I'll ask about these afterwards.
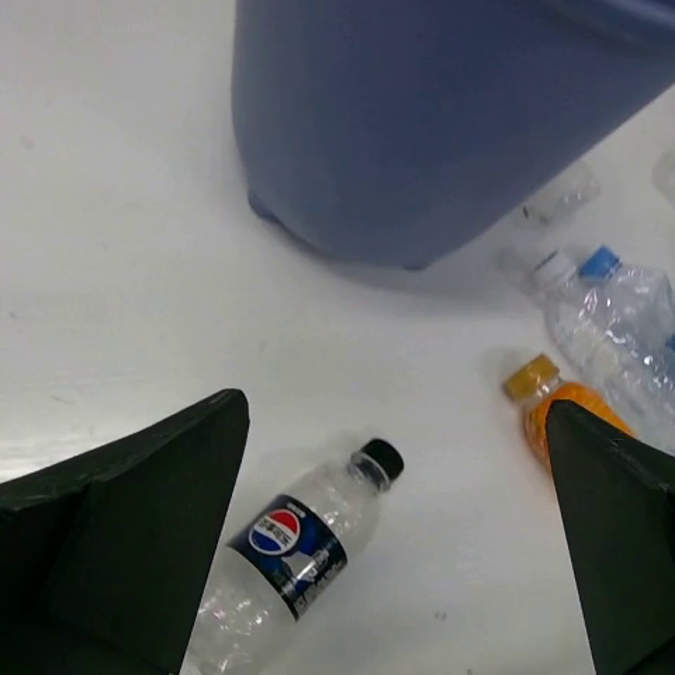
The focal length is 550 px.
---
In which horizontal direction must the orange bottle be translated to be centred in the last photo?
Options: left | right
left
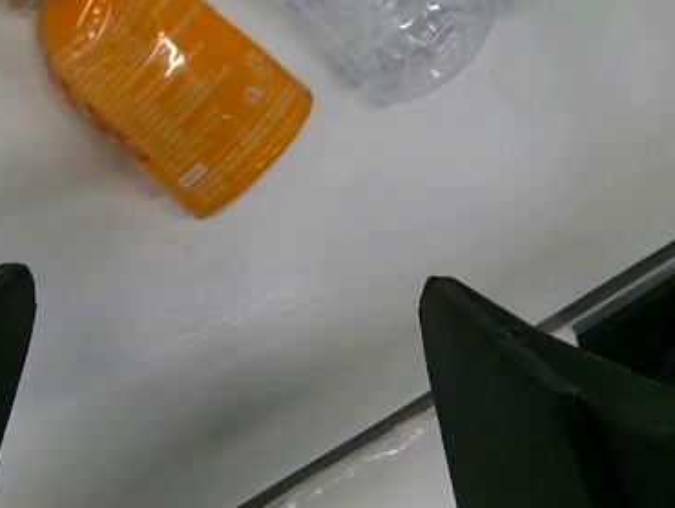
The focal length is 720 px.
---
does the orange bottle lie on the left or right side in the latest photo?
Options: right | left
left
